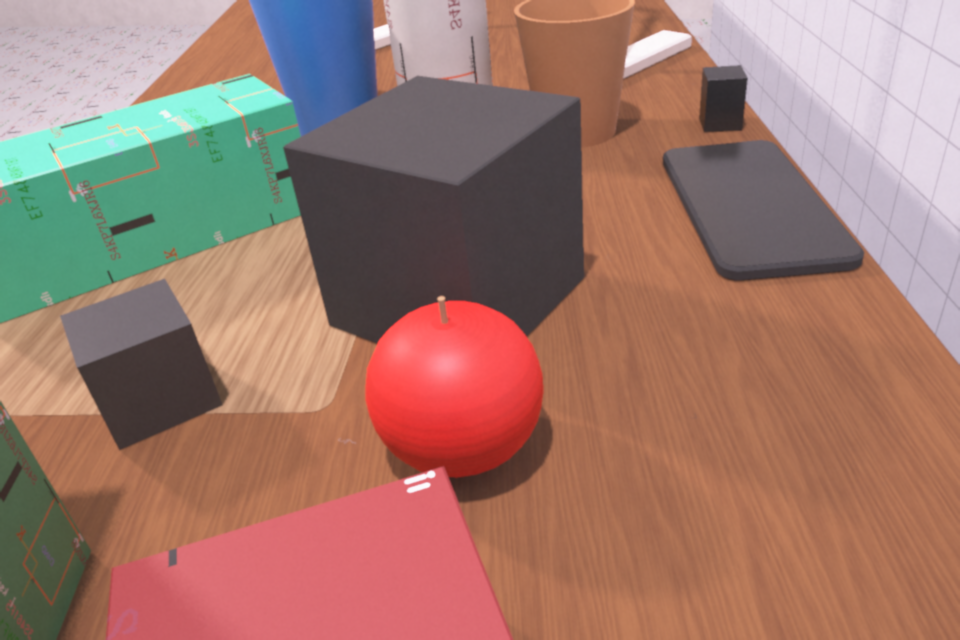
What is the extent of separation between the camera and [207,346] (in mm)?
385

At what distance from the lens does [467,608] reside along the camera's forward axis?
181mm

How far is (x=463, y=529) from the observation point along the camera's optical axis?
19.9 centimetres

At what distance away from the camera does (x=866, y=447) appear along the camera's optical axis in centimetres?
29.1

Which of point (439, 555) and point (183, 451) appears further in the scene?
point (183, 451)

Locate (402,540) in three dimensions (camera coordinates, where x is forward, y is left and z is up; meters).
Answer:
(0.198, 0.020, -0.056)

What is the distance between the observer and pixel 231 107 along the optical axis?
454mm

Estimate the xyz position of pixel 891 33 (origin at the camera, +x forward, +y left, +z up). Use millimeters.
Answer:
(741, -393, 274)

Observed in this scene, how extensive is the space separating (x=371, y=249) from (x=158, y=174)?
17.0 centimetres

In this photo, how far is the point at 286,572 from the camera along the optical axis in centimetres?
19.4

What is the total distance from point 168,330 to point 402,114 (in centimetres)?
13.8

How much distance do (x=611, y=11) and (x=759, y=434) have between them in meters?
0.343

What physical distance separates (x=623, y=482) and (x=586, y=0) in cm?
37.7

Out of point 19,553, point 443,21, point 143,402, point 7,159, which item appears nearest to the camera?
point 19,553

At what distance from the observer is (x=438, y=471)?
0.711 ft

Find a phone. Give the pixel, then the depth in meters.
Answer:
(758, 212), 0.424 meters

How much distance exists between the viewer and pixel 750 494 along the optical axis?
278 millimetres

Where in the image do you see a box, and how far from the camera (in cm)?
(443,203), 29.5 cm

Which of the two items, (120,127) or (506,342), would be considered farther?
(120,127)
